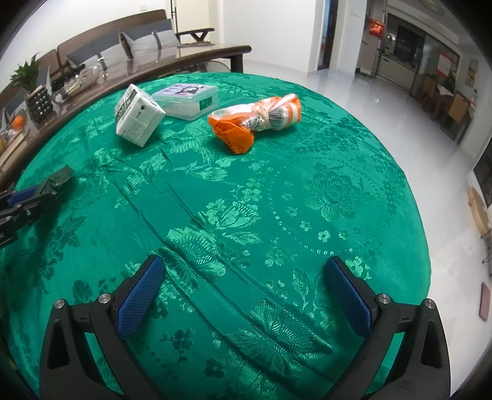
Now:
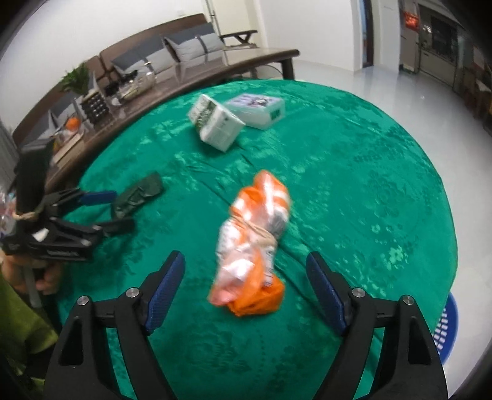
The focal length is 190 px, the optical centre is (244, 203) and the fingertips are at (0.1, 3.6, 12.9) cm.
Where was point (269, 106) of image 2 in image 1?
[198, 94]
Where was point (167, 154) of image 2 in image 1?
[89, 152]
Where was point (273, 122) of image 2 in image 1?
[202, 112]
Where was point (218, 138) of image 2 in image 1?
[134, 130]
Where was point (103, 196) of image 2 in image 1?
[26, 193]
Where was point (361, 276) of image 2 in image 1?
[307, 302]
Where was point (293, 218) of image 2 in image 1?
[209, 225]
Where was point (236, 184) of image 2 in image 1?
[146, 183]
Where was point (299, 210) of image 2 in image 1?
[218, 215]
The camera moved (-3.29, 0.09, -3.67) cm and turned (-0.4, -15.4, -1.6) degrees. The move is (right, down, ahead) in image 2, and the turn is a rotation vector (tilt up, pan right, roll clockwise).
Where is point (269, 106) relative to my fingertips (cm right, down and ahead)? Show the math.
In image 1: (198, 94)
Lens distortion: too large to triangulate
Estimated depth ≈ 25.0 cm
Right of the camera ≈ 3.7 cm
Down from the camera ≈ -14.2 cm
From the fingertips = (right, down, depth) - fingertips = (3.7, -14.2, 25.0) - (0.1, 3.6, 12.9) = (3.6, -17.8, 12.1) cm
Between the fingers? no
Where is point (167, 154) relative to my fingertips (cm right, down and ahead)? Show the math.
In image 1: (89, 152)
Lens distortion: too large to triangulate
Estimated depth ≈ 28.0 cm
Right of the camera ≈ -12.3 cm
Down from the camera ≈ -8.0 cm
From the fingertips = (right, down, depth) - fingertips = (-12.3, -8.0, 28.0) - (0.1, 3.6, 12.9) = (-12.4, -11.6, 15.1) cm
Between the fingers? no
